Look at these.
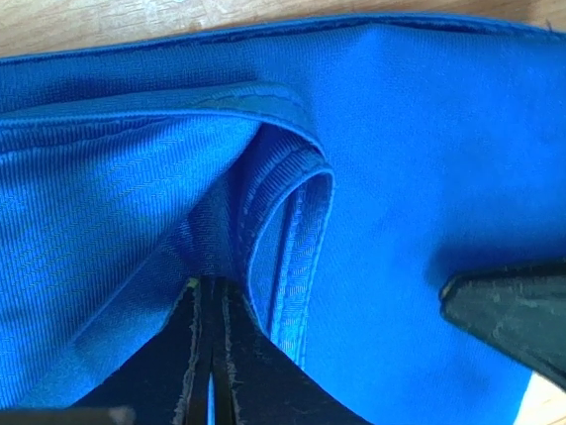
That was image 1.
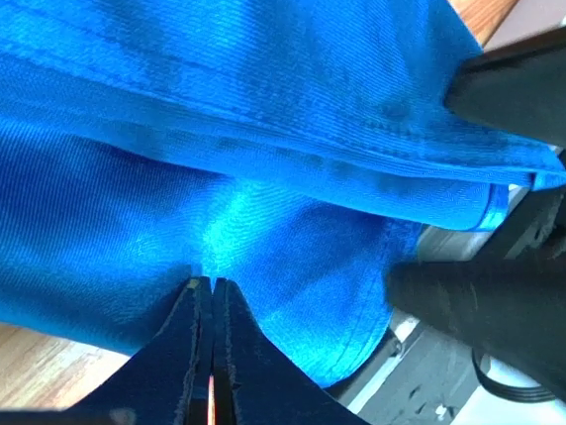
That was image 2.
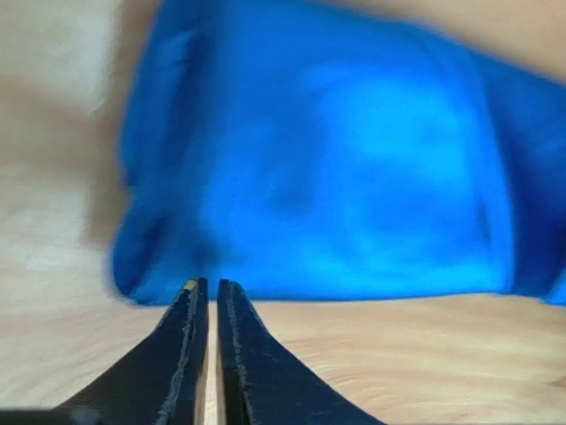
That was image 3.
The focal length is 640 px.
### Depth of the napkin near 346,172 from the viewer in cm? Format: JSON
{"result_cm": 18}

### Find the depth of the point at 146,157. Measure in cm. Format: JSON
{"result_cm": 15}

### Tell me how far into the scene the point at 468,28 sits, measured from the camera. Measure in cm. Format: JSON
{"result_cm": 20}

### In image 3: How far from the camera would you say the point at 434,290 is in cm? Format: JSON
{"result_cm": 23}

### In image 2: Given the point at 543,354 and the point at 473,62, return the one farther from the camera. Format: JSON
{"result": "point at 473,62"}

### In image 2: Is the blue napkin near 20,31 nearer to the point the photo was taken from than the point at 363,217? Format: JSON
{"result": true}

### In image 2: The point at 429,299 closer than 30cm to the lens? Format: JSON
{"result": true}

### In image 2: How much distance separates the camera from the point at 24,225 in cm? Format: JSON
{"result_cm": 11}

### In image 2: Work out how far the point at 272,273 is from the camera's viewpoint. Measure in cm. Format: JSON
{"result_cm": 16}

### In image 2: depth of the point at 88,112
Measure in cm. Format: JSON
{"result_cm": 9}

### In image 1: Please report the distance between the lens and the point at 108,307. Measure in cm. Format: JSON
{"result_cm": 12}

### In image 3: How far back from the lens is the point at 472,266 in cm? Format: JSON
{"result_cm": 23}

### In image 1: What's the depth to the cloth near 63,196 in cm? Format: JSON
{"result_cm": 11}

